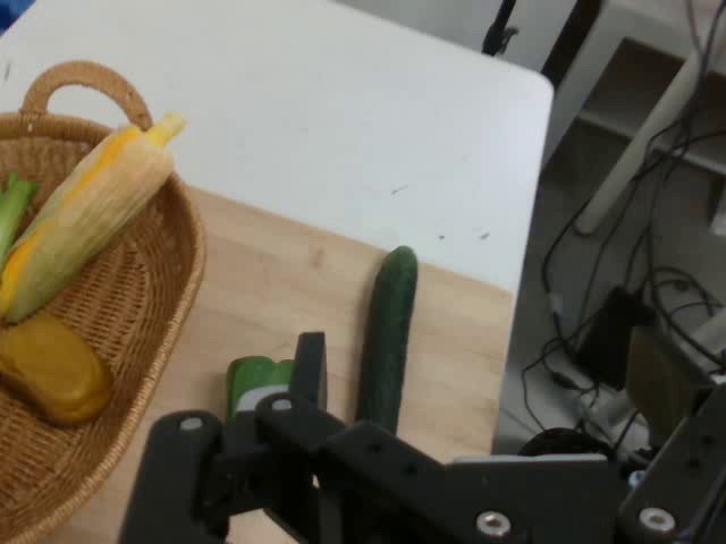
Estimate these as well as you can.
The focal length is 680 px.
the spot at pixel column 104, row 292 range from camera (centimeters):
56
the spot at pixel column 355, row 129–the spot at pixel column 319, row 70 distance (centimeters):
9
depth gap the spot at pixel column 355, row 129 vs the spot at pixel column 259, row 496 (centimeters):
59
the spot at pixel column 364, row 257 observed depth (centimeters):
63
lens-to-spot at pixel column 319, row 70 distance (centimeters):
76
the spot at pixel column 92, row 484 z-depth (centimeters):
42
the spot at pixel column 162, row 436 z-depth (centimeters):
12
